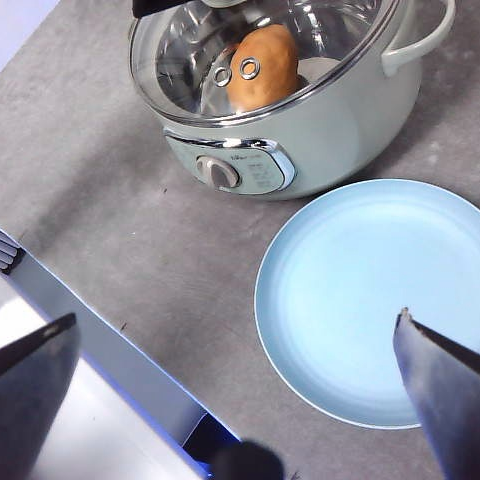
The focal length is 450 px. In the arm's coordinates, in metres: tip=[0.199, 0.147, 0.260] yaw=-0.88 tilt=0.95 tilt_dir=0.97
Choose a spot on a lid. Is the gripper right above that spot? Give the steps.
Lid: at (209, 65)
Where the gripper would land: (352, 433)
Offset right in the picture: about -0.098 m
Offset up in the picture: about 0.351 m
Picture right, in the arm's axes = (cos(yaw), sin(yaw)) = (cos(-0.88), sin(-0.88)) = (0.637, -0.771)
Picture up, in the arm's axes = (-sin(yaw), cos(yaw)) = (0.771, 0.637)
Move = offset right * picture right + offset up * picture up = -0.098 * (0.637, -0.771) + 0.351 * (0.771, 0.637) = (0.208, 0.299) m
Target = tip + move = (0.199, 0.147) + (0.208, 0.299) = (0.407, 0.446) m
Length of the move = sqrt(0.208^2 + 0.299^2) = 0.364 m
Lined up (within 0.02 m)? 0.364 >= 0.02, so no
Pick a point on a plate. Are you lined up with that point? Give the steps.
Plate: at (376, 247)
Where the gripper would land: (352, 433)
Offset right in the picture: about 0.039 m
Offset up in the picture: about 0.144 m
Picture right, in the arm's axes = (cos(yaw), sin(yaw)) = (cos(-0.88), sin(-0.88)) = (0.637, -0.771)
Picture up, in the arm's axes = (-sin(yaw), cos(yaw)) = (0.771, 0.637)
Move = offset right * picture right + offset up * picture up = 0.039 * (0.637, -0.771) + 0.144 * (0.771, 0.637) = (0.136, 0.062) m
Target = tip + move = (0.199, 0.147) + (0.136, 0.062) = (0.335, 0.209) m
Length of the move = sqrt(0.136^2 + 0.062^2) = 0.149 m
Lined up (within 0.02 m)? 0.149 >= 0.02, so no
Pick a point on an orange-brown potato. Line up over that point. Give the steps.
Orange-brown potato: at (269, 44)
Where the gripper would land: (352, 433)
Offset right in the picture: about -0.022 m
Offset up in the picture: about 0.302 m
Picture right, in the arm's axes = (cos(yaw), sin(yaw)) = (cos(-0.88), sin(-0.88)) = (0.637, -0.771)
Picture up, in the arm's axes = (-sin(yaw), cos(yaw)) = (0.771, 0.637)
Move = offset right * picture right + offset up * picture up = -0.022 * (0.637, -0.771) + 0.302 * (0.771, 0.637) = (0.219, 0.209) m
Target = tip + move = (0.199, 0.147) + (0.219, 0.209) = (0.418, 0.356) m
Length of the move = sqrt(0.219^2 + 0.209^2) = 0.303 m
Lined up before the move (within 0.02 m)? 0.303 >= 0.02, so no
